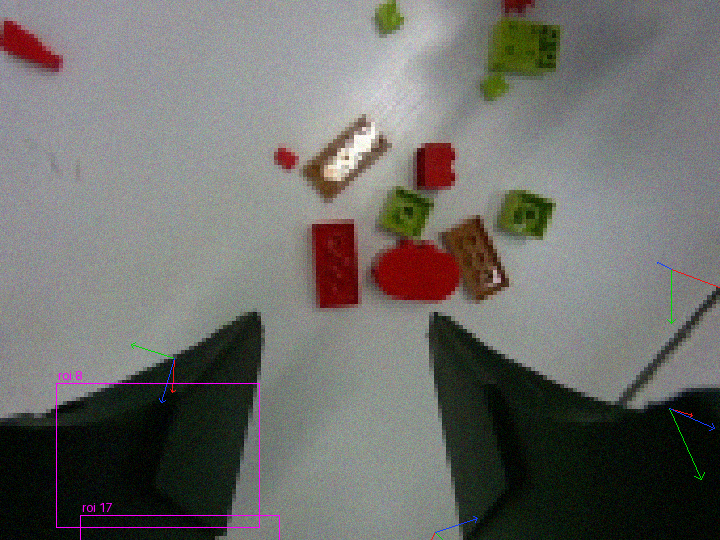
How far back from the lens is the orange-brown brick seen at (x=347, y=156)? 0.334 m
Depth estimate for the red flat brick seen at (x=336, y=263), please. 0.334 m
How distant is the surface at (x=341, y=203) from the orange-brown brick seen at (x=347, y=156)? 0.035 m
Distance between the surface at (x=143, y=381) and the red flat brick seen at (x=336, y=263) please 0.247 m
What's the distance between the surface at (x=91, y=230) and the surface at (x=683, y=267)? 0.488 m
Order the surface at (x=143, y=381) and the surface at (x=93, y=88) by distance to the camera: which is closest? The surface at (x=143, y=381)
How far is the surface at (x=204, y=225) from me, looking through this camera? 0.336 m
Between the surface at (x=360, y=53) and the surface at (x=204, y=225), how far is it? 0.176 m
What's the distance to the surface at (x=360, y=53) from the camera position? 0.331 m
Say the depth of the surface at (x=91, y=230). 0.329 m
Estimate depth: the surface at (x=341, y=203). 0.345 m
